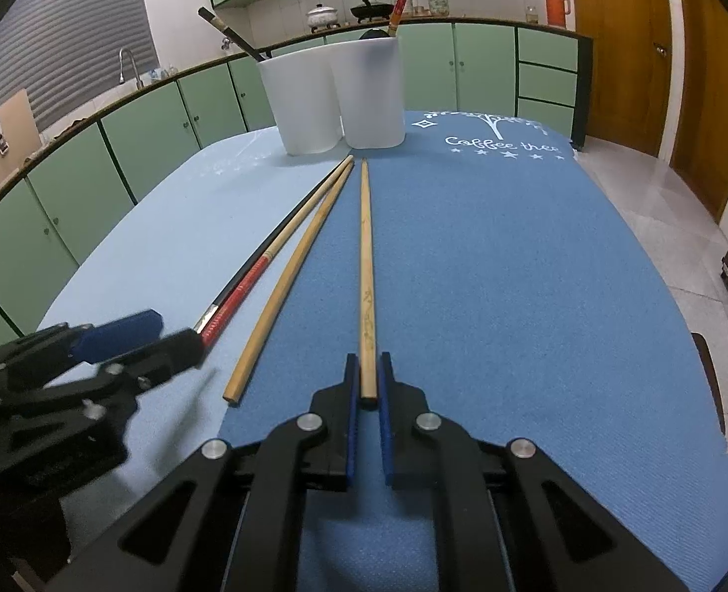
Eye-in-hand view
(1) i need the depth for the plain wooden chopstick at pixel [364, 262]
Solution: about 0.167 m
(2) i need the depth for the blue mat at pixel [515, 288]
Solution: about 0.145 m
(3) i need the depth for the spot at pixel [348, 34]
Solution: about 1.380 m
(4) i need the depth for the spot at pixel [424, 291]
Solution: about 0.153 m
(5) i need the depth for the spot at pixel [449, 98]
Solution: about 1.530 m
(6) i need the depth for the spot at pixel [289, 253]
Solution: about 0.191 m
